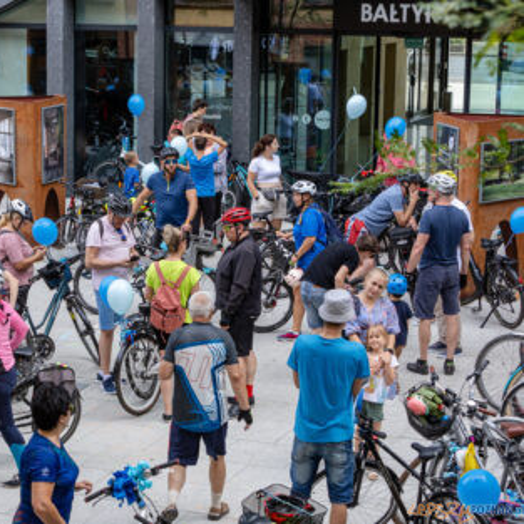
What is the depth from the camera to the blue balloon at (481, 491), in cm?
649.2
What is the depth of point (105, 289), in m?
11.059
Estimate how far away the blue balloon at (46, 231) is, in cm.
1235.9
